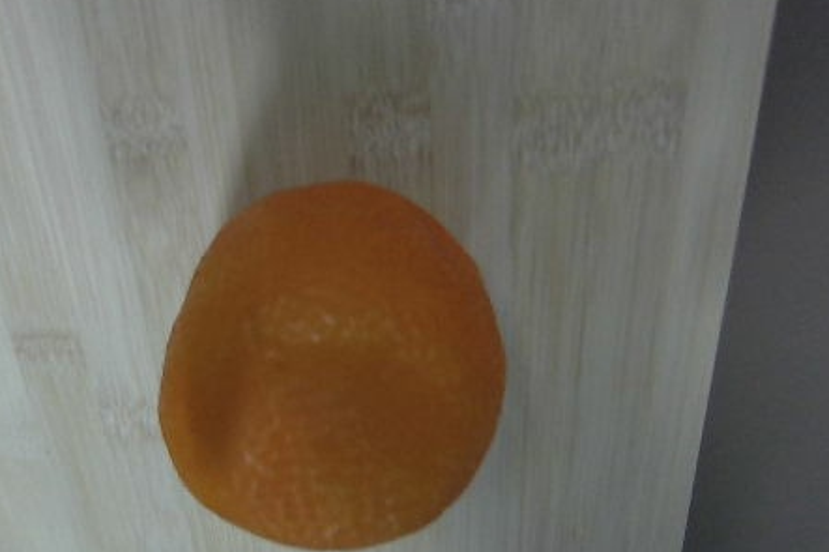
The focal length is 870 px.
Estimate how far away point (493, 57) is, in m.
0.188
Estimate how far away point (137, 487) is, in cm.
26.0
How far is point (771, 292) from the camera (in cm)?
23.0
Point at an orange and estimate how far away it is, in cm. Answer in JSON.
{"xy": [334, 375], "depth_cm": 15.3}
